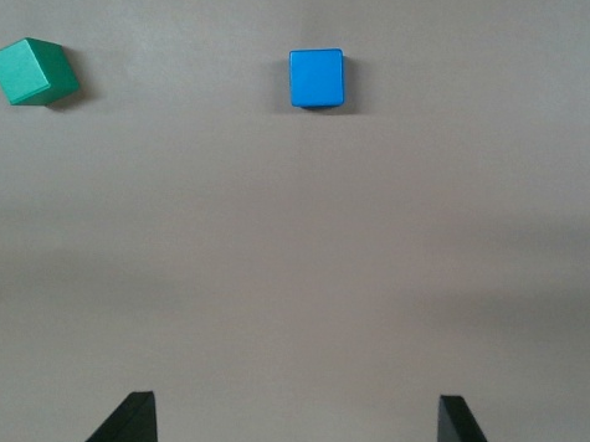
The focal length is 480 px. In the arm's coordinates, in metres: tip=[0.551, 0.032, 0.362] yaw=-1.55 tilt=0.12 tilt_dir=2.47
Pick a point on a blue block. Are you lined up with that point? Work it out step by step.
Blue block: pixel (316, 68)
Going straight down, the gripper lands at: (347, 216)
Error right in the picture ≈ -0.026 m
Error up in the picture ≈ 0.147 m
Picture right, in the arm's axes = (cos(yaw), sin(yaw)) = (cos(-1.55), sin(-1.55)) = (0.021, -1.000)
Picture up, in the arm's axes = (-sin(yaw), cos(yaw)) = (1.000, 0.021)
Move = error right × picture right + error up × picture up = -0.026 × (0.021, -1.000) + 0.147 × (1.000, 0.021) = (0.146, 0.029) m
Goal = tip + move = (0.551, 0.032) + (0.146, 0.029) = (0.697, 0.061) m
Distance to move = √(0.146² + 0.029²) = 0.149 m
Lined up (within 0.02 m)? 0.149 ≥ 0.02, so no
